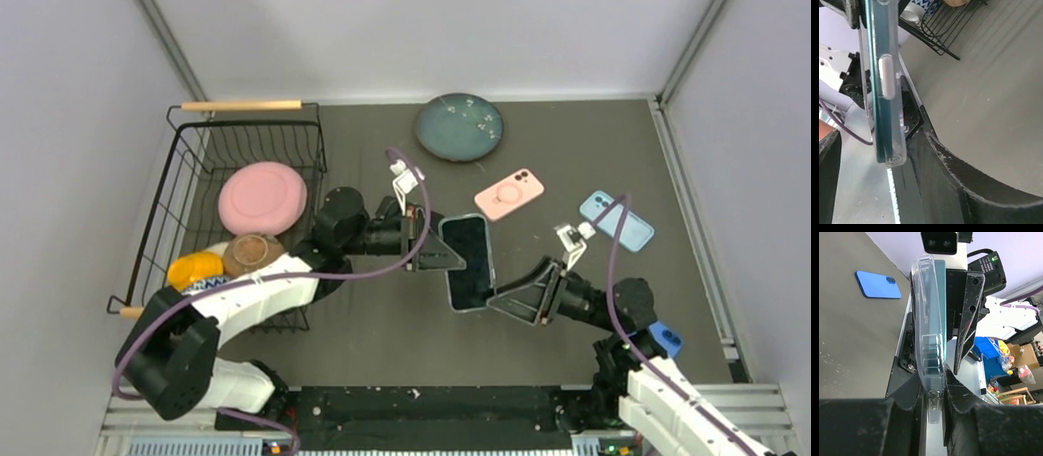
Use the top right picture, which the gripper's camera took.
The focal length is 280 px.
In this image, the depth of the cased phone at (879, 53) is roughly 4.3 inches.
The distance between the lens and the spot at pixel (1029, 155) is 12.5 inches.
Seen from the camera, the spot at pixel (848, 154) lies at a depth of 28.6 inches.
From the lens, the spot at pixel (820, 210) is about 3.7 inches away.
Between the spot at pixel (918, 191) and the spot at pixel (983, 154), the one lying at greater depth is the spot at pixel (918, 191).
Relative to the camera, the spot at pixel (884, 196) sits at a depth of 19.5 inches.
